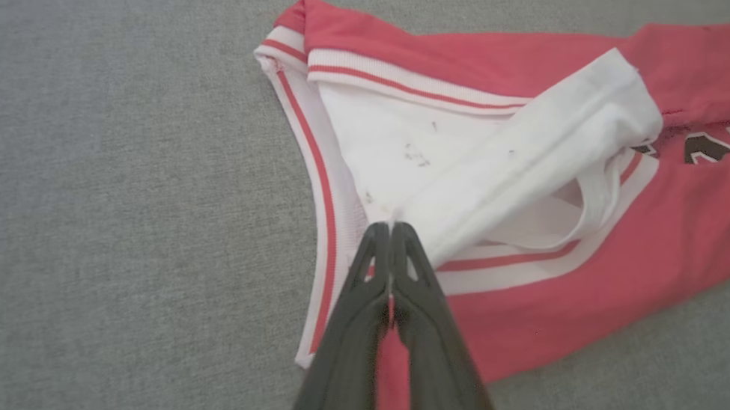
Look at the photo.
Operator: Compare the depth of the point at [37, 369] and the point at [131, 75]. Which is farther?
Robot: The point at [131, 75].
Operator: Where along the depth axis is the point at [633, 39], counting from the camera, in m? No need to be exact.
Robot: 0.20 meters.
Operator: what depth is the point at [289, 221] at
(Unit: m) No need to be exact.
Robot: 0.16 meters.
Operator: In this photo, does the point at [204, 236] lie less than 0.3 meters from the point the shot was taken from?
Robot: Yes.
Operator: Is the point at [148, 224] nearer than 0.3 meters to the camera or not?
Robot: Yes.
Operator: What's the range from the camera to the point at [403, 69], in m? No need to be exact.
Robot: 0.16 meters.
